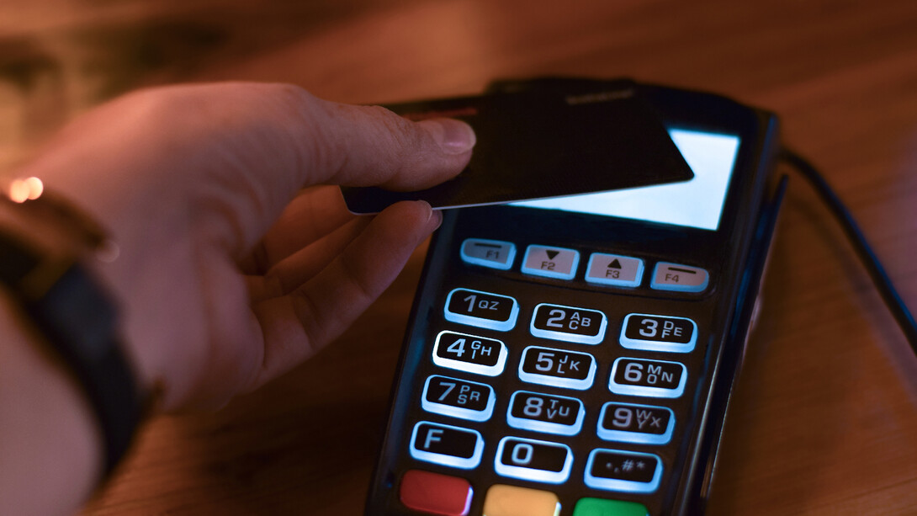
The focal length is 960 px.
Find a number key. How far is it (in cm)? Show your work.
Position in the image: (546, 413)
Endpoints: (509, 408), (584, 416)
Apparent size = √((584 − 509)² + (416 − 408)²) = 75 px
Physical size ≈ 1.7 cm
Depth = focal length × physical size / apparent size = 960 × 1.7 / 75 = 21.8 cm
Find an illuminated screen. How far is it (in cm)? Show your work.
Position in the image: (673, 194)
Endpoints: (513, 204), (732, 169)
Apparent size = √((732 − 513)² + (204 − 169)²) = 222 px
Physical size ≈ 5.5 cm
Depth = focal length × physical size / apparent size = 960 × 5.5 / 222 = 23.8 cm
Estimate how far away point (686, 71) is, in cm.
29.8
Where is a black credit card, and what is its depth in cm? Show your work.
Position in the image: (545, 147)
Endpoints: (341, 188), (665, 133)
Apparent size = √((665 − 341)² + (188 − 133)²) = 329 px
Physical size ≈ 7.9 cm
Depth = focal length × physical size / apparent size = 960 × 7.9 / 329 = 23.1 cm
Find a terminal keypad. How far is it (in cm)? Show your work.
Position in the image: (556, 382)
Endpoints: (410, 448), (707, 283)
Apparent size = √((707 − 410)² + (448 − 283)²) = 340 px
Physical size ≈ 7.7 cm
Depth = focal length × physical size / apparent size = 960 × 7.7 / 340 = 21.7 cm
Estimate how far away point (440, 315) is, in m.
0.23
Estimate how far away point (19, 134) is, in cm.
29.4
